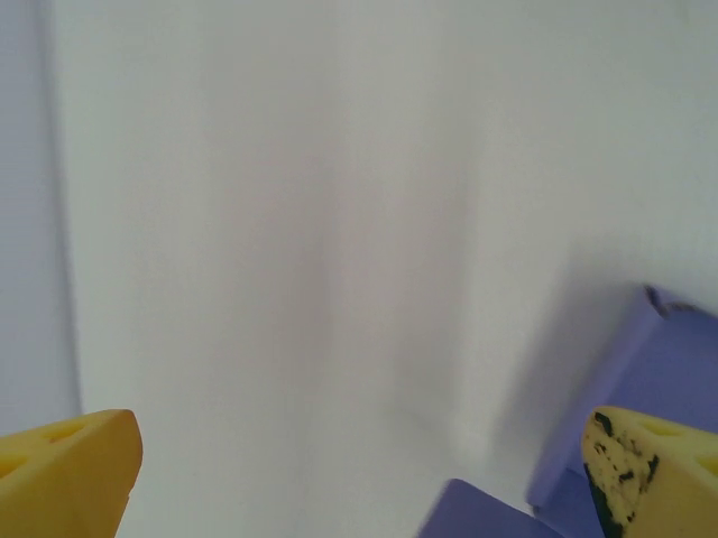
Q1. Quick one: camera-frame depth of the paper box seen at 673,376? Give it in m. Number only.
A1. 0.19

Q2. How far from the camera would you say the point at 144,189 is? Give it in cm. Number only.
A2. 35

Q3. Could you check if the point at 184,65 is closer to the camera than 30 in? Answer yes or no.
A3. yes

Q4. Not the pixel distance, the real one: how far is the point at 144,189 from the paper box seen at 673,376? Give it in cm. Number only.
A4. 36

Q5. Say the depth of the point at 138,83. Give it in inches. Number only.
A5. 13

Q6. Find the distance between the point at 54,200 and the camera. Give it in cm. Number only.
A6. 40

